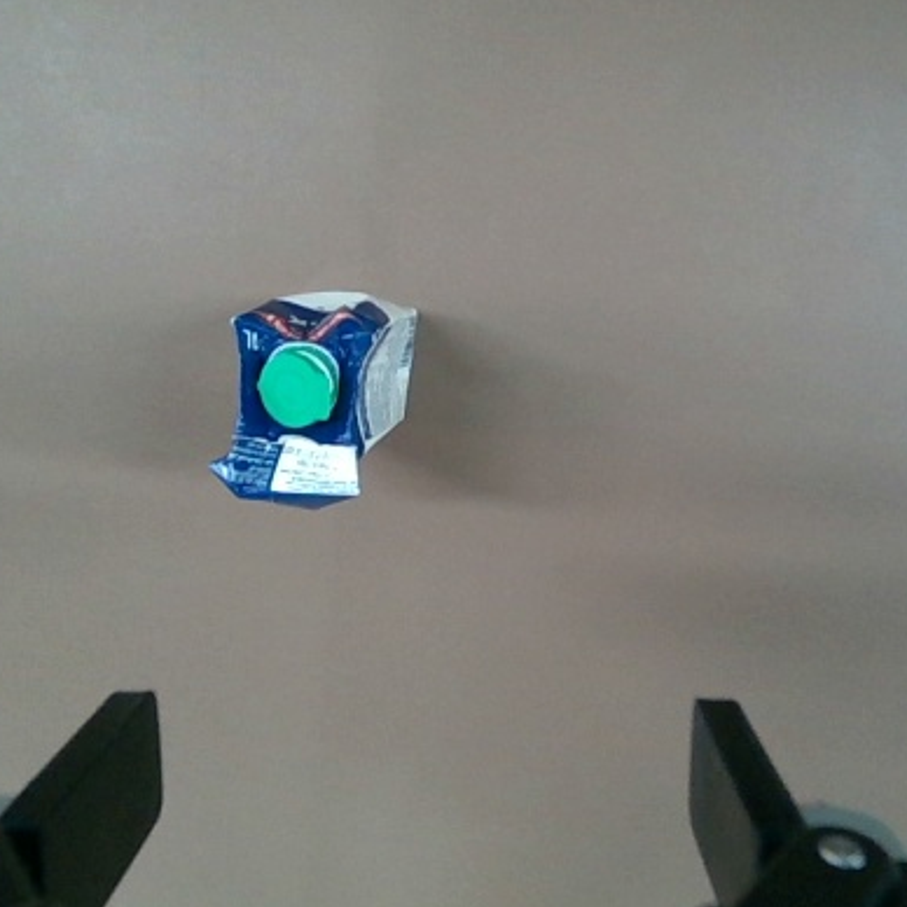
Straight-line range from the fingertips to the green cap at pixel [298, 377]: 22 cm.
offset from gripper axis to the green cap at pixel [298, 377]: Left by 6 cm, then up by 4 cm.
